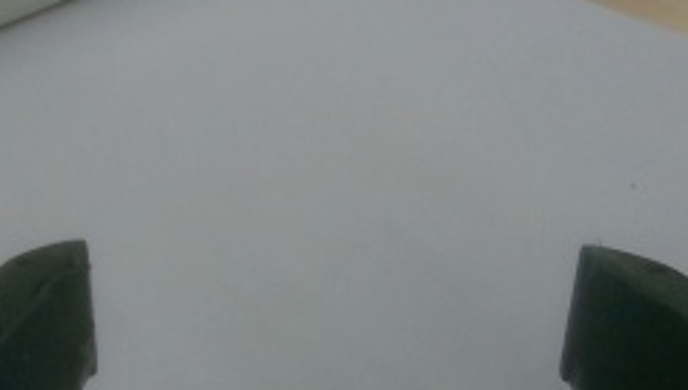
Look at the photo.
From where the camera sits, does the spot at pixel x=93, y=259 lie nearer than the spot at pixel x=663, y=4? Yes.
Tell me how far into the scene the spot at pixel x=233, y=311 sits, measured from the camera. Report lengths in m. 0.215
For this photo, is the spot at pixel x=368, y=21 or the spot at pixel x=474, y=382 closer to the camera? spot at pixel x=474, y=382
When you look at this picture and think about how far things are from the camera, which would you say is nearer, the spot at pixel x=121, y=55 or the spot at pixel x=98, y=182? spot at pixel x=98, y=182
